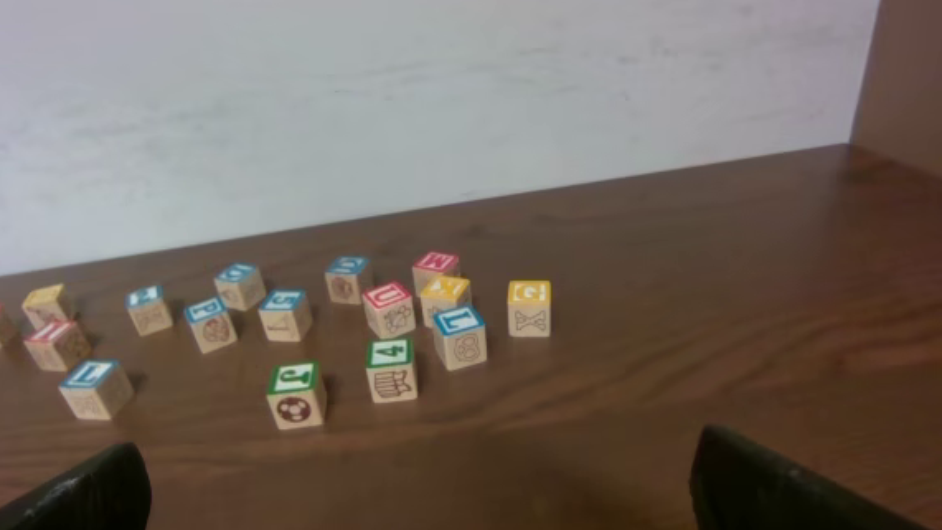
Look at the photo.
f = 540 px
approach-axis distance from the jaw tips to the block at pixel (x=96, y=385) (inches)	9.0
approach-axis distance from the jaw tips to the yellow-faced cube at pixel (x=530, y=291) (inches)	11.2
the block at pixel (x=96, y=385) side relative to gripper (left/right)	left
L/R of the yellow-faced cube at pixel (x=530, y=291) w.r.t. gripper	right
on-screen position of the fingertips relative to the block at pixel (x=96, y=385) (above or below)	below
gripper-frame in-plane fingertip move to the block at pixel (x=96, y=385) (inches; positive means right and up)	-8.5, -5.5
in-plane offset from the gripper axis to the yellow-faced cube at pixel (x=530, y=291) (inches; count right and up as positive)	3.4, -3.6
